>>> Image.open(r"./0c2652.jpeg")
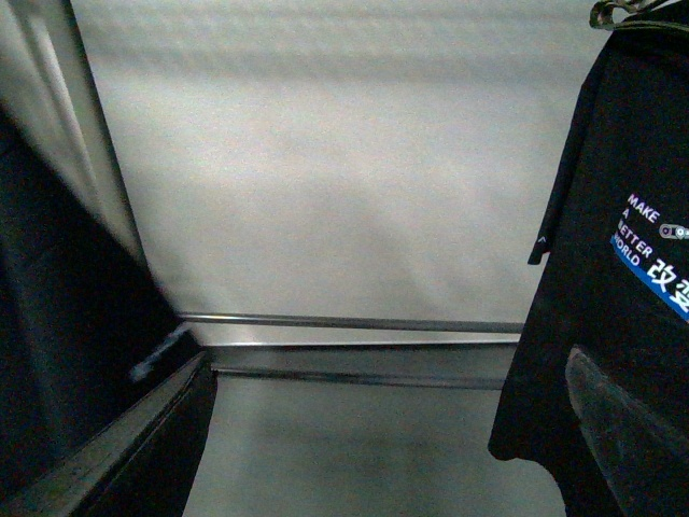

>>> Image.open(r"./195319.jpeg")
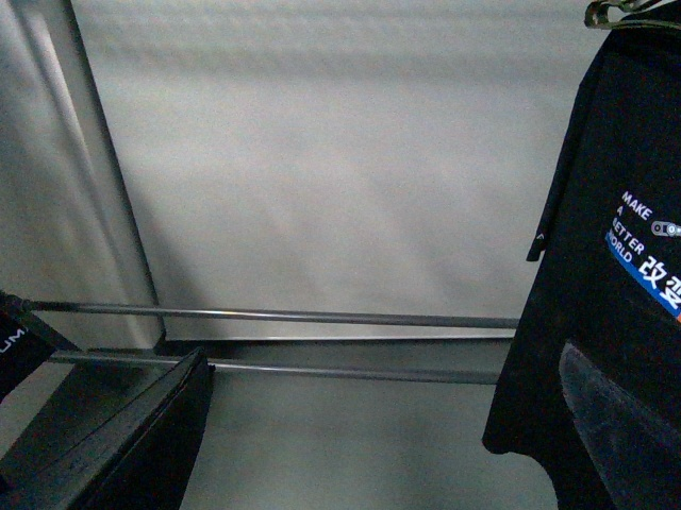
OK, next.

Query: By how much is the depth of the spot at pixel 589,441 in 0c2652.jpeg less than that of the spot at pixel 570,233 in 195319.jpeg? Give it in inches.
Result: 20.0 in
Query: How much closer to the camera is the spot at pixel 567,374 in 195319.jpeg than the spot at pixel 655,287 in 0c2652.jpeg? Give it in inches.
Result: 15.8 in
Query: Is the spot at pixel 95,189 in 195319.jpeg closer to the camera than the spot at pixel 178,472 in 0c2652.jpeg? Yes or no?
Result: no
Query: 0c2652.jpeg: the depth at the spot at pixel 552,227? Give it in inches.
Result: 25.5 in
